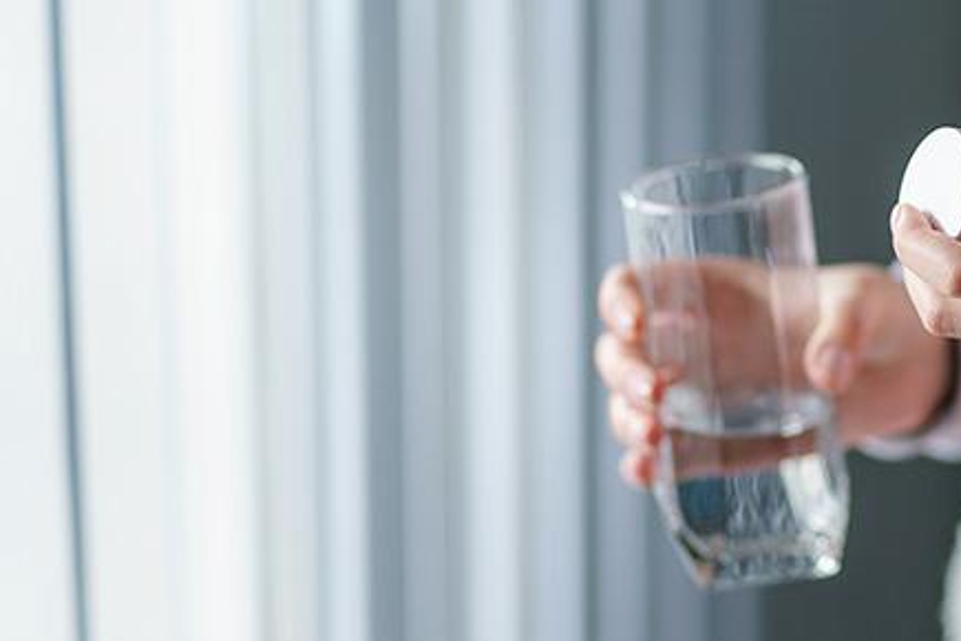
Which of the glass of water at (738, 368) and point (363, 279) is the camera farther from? I think point (363, 279).
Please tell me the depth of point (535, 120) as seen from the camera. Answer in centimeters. I'd estimate 154.9 cm.
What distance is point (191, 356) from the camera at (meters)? Around 1.338 m.
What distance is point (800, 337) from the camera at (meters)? Approximately 1.179 m.
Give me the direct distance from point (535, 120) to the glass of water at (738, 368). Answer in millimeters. The distance is about 416 mm.
